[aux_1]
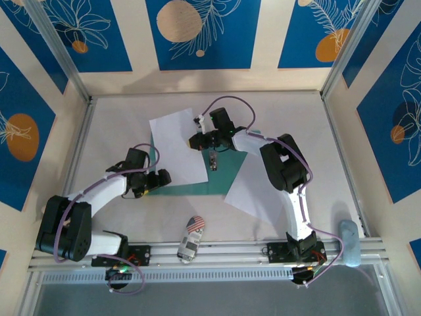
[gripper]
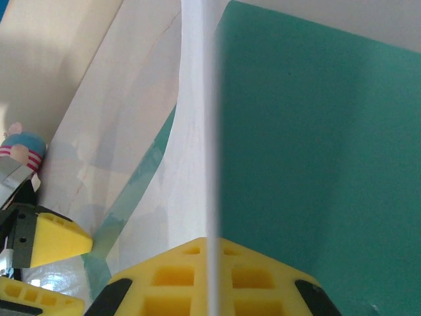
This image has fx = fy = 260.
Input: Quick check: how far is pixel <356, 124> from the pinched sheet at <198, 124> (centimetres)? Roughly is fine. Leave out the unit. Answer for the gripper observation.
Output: 12
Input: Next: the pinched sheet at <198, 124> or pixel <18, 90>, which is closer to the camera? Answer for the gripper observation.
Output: pinched sheet at <198, 124>
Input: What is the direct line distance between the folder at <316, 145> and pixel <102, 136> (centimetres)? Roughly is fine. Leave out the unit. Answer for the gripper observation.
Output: 29
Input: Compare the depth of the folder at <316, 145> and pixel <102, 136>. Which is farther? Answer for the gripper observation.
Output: pixel <102, 136>
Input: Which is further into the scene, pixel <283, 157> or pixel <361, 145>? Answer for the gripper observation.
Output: pixel <283, 157>
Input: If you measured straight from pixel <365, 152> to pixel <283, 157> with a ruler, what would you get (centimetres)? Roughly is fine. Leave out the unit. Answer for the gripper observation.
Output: 5
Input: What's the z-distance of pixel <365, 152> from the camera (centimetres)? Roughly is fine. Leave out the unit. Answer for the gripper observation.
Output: 13
